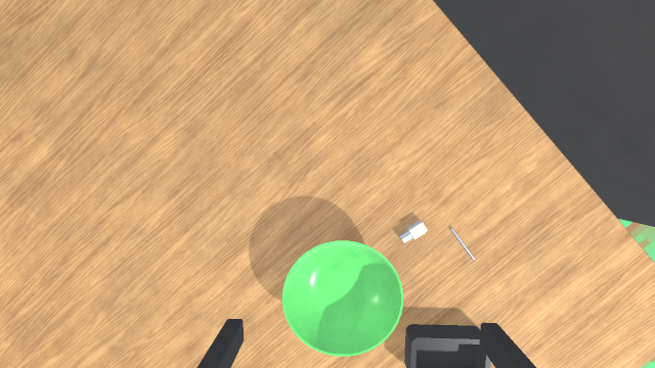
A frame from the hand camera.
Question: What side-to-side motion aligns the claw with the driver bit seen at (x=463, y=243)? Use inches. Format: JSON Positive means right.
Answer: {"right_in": 6.8}

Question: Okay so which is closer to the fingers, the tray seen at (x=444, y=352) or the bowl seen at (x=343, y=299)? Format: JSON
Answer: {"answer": "bowl"}

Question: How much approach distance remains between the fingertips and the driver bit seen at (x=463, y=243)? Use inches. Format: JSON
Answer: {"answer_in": 12.3}

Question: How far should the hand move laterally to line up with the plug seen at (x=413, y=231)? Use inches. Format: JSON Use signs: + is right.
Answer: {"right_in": 3.9}

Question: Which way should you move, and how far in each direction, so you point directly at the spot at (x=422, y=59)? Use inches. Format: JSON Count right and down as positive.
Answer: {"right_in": 4.2, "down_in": -7.7}

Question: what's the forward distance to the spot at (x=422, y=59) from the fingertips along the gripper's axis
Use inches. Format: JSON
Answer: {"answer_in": 12.7}

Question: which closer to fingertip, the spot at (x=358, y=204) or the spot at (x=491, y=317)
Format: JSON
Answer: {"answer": "spot at (x=358, y=204)"}

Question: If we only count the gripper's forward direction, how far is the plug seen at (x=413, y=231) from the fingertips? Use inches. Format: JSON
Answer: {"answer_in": 11.9}

